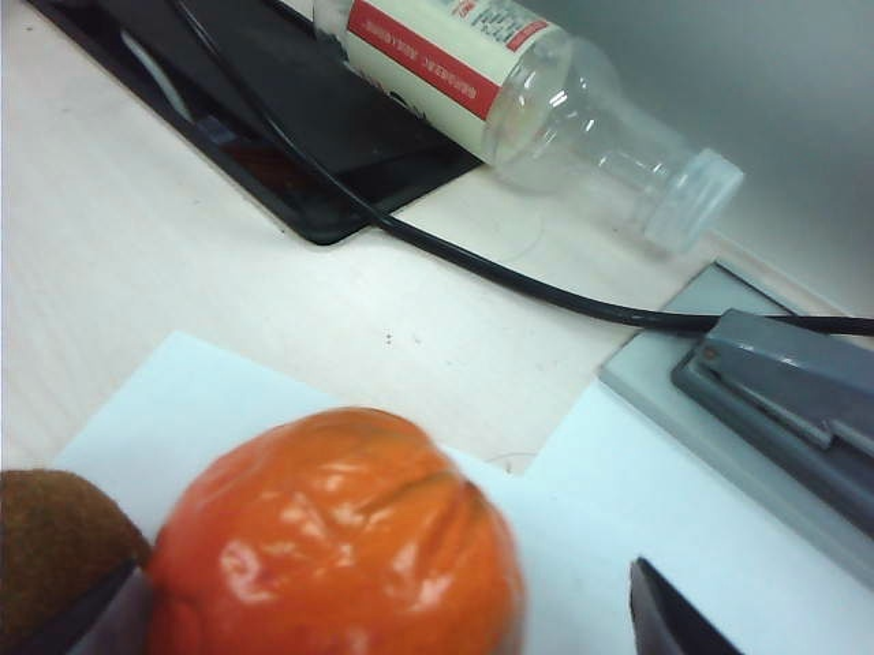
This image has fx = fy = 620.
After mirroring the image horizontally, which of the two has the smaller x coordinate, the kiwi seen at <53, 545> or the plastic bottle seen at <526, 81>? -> the plastic bottle
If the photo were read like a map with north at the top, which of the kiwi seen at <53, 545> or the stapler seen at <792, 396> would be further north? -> the stapler
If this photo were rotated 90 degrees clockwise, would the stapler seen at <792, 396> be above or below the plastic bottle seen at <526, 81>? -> below
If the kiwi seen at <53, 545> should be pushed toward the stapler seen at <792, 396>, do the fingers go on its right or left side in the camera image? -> left
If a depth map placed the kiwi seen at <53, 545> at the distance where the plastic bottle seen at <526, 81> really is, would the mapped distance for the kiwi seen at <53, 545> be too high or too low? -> too high
